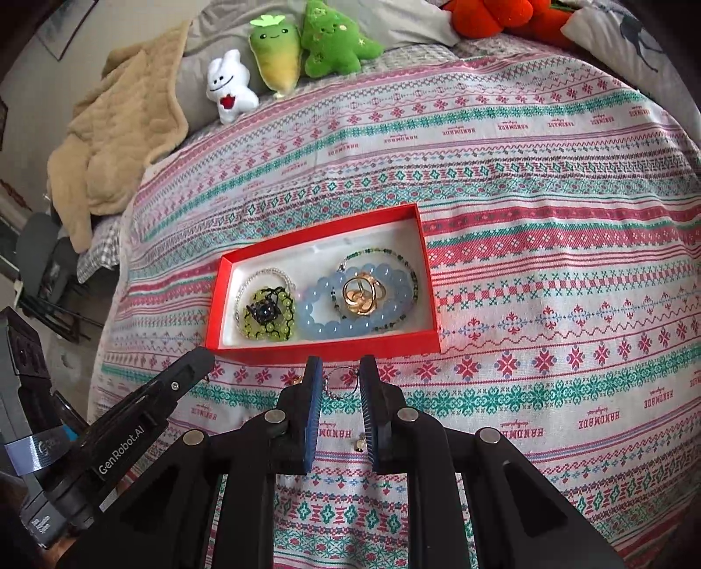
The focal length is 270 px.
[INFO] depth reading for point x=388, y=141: 29.2 centimeters
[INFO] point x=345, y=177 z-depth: 28.8 centimeters
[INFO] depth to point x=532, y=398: 14.8 centimeters
